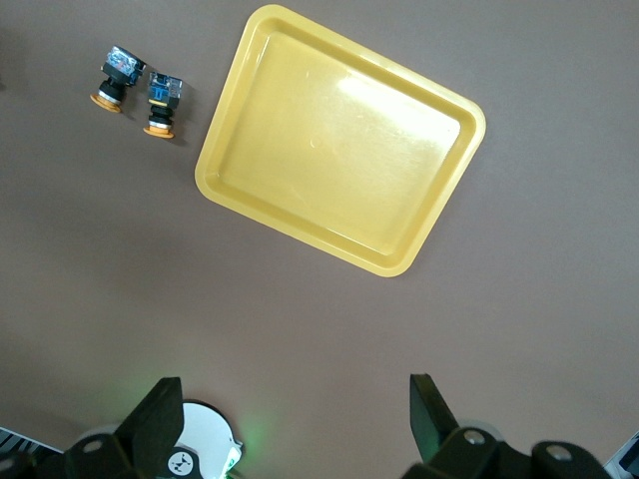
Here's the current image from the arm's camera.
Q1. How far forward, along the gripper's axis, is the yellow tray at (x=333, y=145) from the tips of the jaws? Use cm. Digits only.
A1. 39.3

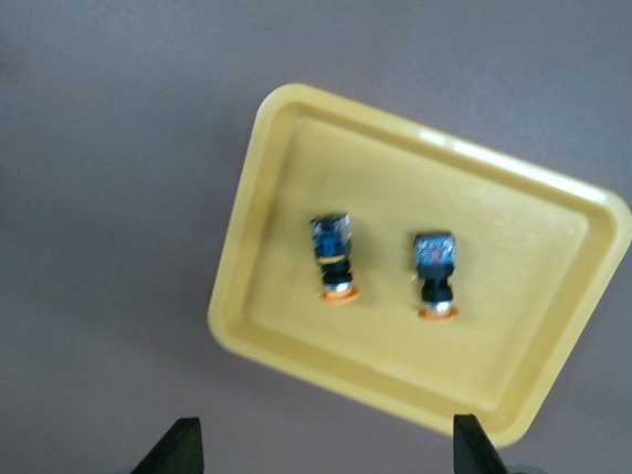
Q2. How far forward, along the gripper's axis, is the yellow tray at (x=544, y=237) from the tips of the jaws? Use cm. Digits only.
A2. 22.7

